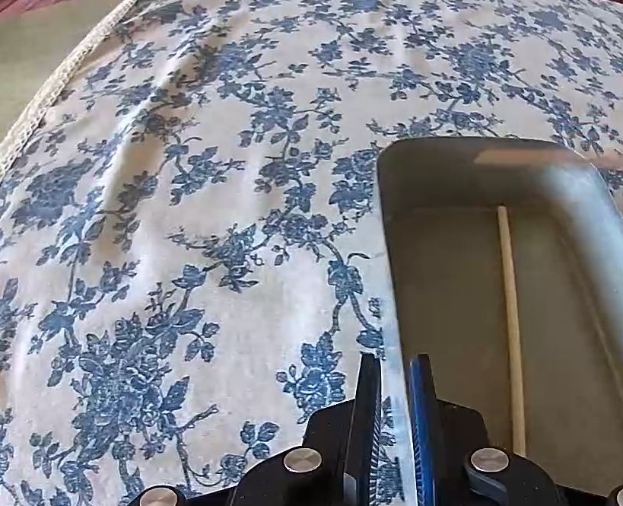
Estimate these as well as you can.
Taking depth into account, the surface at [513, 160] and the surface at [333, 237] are 11 cm apart.
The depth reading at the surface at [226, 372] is 22 cm.
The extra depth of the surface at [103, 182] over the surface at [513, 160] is 7 cm.
